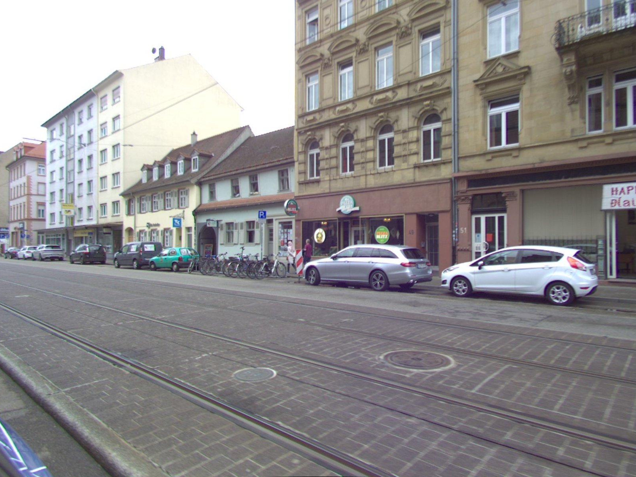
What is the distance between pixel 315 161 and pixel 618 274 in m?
14.5

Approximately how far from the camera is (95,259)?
3274 cm

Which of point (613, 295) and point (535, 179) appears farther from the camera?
point (535, 179)

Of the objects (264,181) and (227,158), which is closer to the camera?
(264,181)

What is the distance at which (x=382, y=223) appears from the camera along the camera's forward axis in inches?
866

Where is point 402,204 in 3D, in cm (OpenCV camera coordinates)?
(381, -147, 1770)

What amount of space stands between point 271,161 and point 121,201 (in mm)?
21648

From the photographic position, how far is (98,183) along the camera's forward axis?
1700 inches

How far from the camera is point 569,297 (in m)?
9.44

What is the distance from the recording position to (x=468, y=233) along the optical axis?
1587 centimetres

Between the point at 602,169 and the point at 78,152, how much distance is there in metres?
51.8

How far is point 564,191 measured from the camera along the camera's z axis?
1381cm

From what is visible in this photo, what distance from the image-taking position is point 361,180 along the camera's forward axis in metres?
19.4

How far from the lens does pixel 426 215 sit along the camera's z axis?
58.5 feet

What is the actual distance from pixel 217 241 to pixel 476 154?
725 inches

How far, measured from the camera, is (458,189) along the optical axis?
16.1m

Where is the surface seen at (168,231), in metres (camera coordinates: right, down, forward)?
(-12.32, -0.59, 32.83)

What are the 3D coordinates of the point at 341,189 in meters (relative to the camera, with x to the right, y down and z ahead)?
(1.22, -2.44, 20.35)

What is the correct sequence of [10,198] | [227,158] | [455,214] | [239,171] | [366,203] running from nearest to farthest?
1. [455,214]
2. [366,203]
3. [239,171]
4. [227,158]
5. [10,198]

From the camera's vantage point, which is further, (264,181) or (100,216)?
(100,216)

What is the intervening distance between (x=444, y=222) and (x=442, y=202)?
0.83 metres

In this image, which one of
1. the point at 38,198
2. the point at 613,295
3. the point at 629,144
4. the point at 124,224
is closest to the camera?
the point at 613,295

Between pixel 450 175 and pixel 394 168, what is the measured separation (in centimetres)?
275
